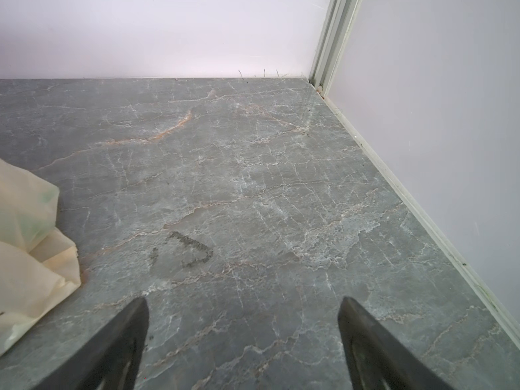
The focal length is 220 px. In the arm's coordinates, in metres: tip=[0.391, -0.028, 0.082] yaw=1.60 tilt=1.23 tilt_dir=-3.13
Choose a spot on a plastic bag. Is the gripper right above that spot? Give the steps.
Plastic bag: at (1, 268)
Going straight down, the gripper lands at: (233, 346)
Offset right in the image ≈ -0.128 m
Offset up in the image ≈ 0.026 m
Image right, in the arm's axes = (cos(yaw), sin(yaw)) = (cos(1.60), sin(1.60)) = (-0.029, 1.000)
Image up, in the arm's axes = (-sin(yaw), cos(yaw)) = (-1.000, -0.029)
Move = offset right · image right + offset up · image up = -0.128 · (-0.029, 1.000) + 0.026 · (-1.000, -0.029) = (-0.022, -0.129) m
Goal = tip + move = (0.391, -0.028) + (-0.022, -0.129) = (0.369, -0.157) m
Length of the move = √((-0.022)² + (-0.129)²) = 0.131 m
Lined up (within 0.02 m)? 0.131 ≥ 0.02, so no
